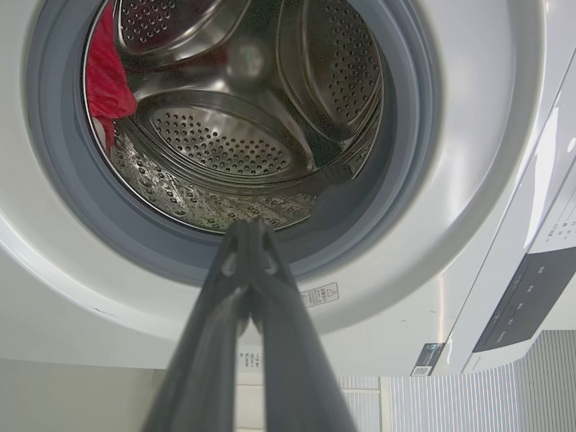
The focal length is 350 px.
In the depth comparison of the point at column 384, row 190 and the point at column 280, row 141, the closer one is the point at column 384, row 190.
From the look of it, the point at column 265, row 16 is 57 centimetres from the camera.
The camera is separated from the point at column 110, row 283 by 38 centimetres.
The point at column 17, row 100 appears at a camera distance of 27 centimetres.
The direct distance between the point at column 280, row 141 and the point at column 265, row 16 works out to 22 centimetres.
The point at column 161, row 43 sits 59 centimetres from the camera.
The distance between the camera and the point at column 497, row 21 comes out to 26 centimetres.
